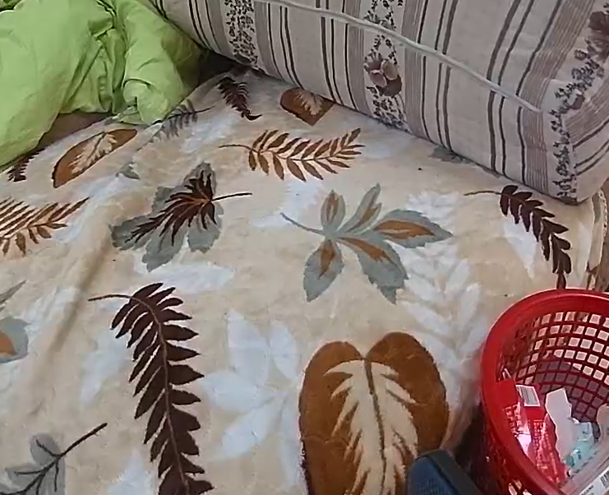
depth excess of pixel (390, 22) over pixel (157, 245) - 9 centimetres
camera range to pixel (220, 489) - 25 centimetres
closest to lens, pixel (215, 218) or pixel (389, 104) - Pixel (215, 218)
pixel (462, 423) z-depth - 32 centimetres
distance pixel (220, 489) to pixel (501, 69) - 43 centimetres
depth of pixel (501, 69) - 44 centimetres
